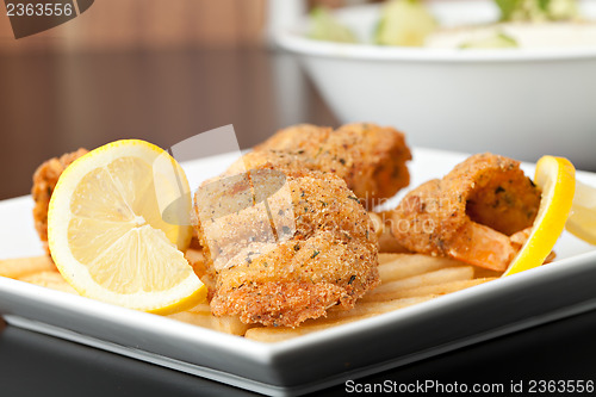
Operator: How far back from the lens is the lemon slice at (124, 229)? Use centimetres. A rough figure will do.
Robot: 43 centimeters
Operator: gripper aperture needed for the breaded shrimp at (284, 246)? Use centimetres. A rough figure will do.
Robot: 6 centimeters
Operator: Tell me the width of the lemon slice at (124, 229) in the real world. Use centimetres. A rough figure will do.
Robot: 6 centimeters
Operator: Distance from the french fry at (330, 320) to the breaded shrimp at (284, 246)? Use centimetres. A rough figure will do.
Robot: 3 centimeters
